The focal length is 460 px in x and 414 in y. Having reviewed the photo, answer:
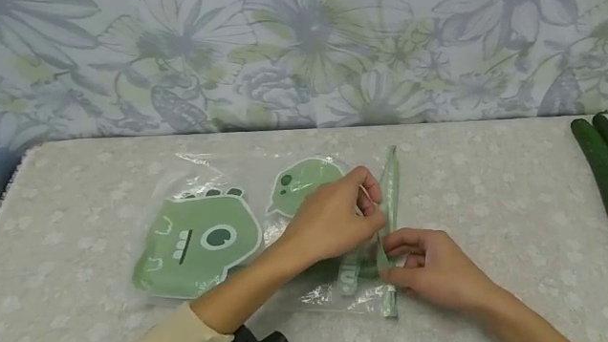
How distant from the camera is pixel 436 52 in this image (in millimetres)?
590

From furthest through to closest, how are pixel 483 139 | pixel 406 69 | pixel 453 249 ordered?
pixel 483 139
pixel 406 69
pixel 453 249

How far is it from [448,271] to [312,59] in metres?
0.34

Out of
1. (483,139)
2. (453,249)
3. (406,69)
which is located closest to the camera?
(453,249)

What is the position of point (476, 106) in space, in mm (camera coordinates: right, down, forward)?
(267, -112, 677)

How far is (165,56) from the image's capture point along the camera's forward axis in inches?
23.60

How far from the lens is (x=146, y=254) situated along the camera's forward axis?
0.60 metres

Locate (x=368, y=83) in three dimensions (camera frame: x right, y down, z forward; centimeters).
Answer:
(9.4, -14.4, 65.7)

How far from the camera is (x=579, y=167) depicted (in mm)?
629

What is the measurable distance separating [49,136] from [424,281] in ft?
2.00

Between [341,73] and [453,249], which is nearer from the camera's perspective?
[453,249]

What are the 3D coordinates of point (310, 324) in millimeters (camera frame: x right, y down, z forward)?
(10, 196, 556)

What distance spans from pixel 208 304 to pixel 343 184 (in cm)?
18.2

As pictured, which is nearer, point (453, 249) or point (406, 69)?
point (453, 249)

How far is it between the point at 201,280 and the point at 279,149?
0.757 ft

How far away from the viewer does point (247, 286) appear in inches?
17.62

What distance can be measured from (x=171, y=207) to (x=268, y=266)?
0.25 m

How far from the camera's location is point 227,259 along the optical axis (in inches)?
23.45

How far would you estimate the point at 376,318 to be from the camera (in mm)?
540

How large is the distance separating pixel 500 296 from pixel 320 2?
16.23 inches

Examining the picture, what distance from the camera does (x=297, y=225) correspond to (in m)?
0.50

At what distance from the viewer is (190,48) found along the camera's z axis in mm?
607
